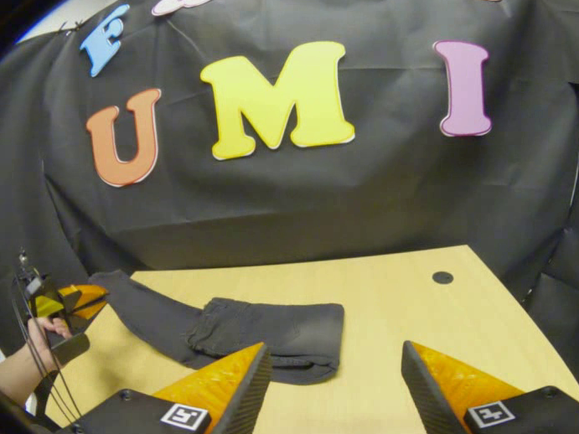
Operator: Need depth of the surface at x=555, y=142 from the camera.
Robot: 50.6 centimeters
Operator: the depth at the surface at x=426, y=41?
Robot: 49.9 centimeters
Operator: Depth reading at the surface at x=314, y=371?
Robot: 40.3 centimeters
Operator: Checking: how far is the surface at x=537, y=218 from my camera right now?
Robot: 61.0 centimeters
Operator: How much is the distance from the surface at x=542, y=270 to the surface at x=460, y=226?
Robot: 48.0 centimeters
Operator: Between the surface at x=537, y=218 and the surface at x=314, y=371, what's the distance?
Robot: 85.2 centimeters
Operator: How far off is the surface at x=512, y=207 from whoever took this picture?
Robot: 62.5 centimeters
